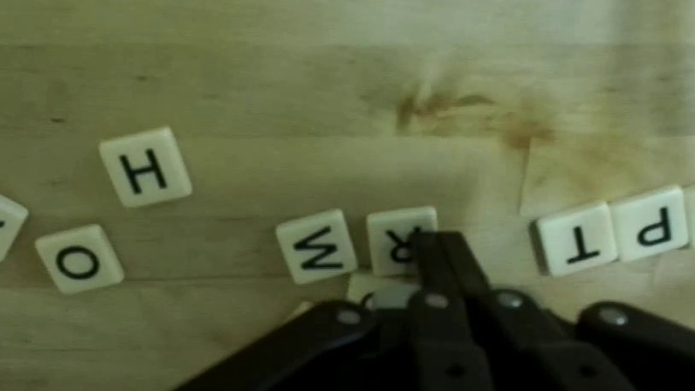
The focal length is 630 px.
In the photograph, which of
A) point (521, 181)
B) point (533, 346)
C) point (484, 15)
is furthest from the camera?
point (521, 181)

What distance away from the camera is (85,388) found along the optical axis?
0.641ft

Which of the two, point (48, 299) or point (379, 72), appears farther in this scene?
point (48, 299)

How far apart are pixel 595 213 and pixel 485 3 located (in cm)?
6.4

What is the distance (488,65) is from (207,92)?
0.07 metres

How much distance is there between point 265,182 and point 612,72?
3.55 inches

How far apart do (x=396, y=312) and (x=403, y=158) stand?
0.05 meters

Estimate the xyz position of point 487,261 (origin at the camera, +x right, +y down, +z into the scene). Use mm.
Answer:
(40, 19, 179)

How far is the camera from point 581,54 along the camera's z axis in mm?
153

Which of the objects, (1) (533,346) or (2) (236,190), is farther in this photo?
(2) (236,190)

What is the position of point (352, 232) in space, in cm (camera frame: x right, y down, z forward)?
(0.1, 1.0, 17.3)

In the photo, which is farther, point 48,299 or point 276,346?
point 48,299

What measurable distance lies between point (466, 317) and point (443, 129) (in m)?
0.06

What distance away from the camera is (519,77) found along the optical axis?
155 millimetres

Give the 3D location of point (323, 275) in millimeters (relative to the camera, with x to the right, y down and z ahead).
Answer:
(-7, 22, 175)

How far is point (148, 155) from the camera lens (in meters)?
0.15

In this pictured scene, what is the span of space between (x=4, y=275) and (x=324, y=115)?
0.10m

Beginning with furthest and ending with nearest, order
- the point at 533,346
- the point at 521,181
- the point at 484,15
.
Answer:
the point at 521,181
the point at 484,15
the point at 533,346

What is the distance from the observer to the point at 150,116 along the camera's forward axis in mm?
156

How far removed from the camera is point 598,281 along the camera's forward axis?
18.4 cm

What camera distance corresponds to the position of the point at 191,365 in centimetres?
19.3

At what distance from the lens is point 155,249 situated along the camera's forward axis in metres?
0.17

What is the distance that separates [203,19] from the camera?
0.477 feet
